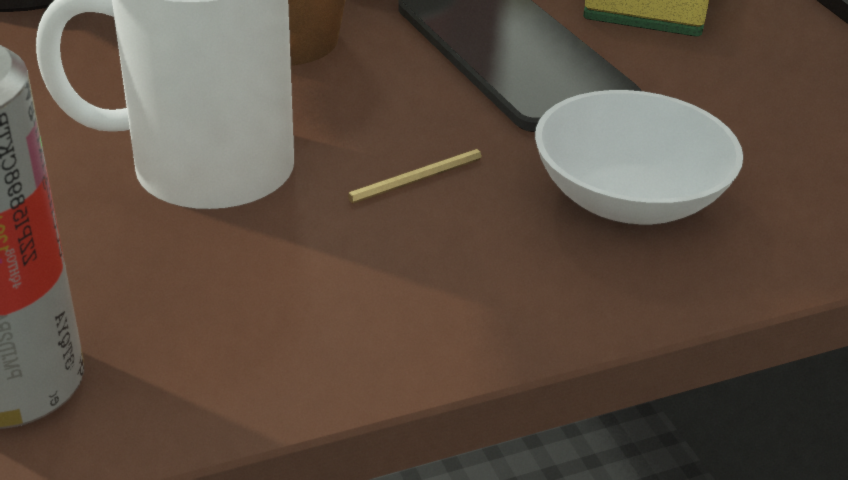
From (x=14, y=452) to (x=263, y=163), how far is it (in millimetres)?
175

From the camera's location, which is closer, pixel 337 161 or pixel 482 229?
pixel 482 229

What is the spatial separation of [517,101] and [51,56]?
22.8 centimetres

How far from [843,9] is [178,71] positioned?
16.41 inches

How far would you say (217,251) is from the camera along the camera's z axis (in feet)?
1.665

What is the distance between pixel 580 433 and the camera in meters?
1.495

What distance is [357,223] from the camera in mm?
527

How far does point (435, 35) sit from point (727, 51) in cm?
16.7

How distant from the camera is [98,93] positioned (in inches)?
23.93

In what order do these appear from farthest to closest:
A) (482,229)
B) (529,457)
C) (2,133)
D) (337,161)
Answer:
(529,457) > (337,161) > (482,229) > (2,133)

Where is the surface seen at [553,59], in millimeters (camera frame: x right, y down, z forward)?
(70, -98, 637)

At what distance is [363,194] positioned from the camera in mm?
538

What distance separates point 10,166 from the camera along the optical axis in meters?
0.363

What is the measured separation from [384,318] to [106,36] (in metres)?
0.283

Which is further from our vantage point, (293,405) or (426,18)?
(426,18)

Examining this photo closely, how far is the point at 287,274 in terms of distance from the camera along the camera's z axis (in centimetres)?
49.7

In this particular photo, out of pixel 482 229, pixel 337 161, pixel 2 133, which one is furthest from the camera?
pixel 337 161

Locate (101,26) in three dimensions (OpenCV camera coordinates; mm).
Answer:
(-183, -121, 666)

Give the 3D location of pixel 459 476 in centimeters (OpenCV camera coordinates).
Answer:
(4.3, 28.9, 143.1)

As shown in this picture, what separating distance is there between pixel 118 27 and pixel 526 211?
7.77 inches

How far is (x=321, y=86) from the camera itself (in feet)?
2.040

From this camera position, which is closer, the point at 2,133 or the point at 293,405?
the point at 2,133

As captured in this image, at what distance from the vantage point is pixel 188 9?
1.546 feet
